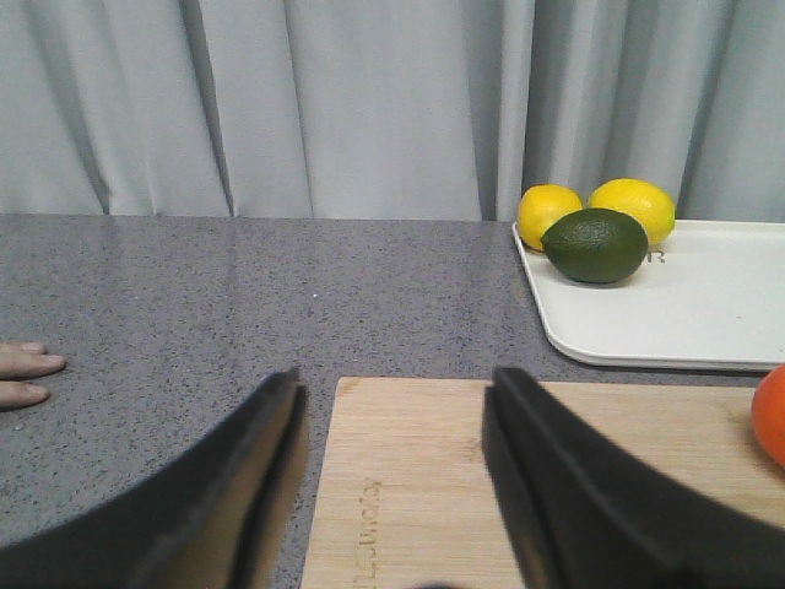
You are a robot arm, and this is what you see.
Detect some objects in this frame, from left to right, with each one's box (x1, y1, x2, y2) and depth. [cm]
- gray curtain: [0, 0, 785, 222]; 62.9 cm
- wooden cutting board: [302, 377, 785, 589]; 29.6 cm
- white tray: [513, 220, 785, 371]; 51.7 cm
- yellow lemon: [518, 184, 583, 252]; 57.2 cm
- yellow lemon: [589, 178, 676, 247]; 56.5 cm

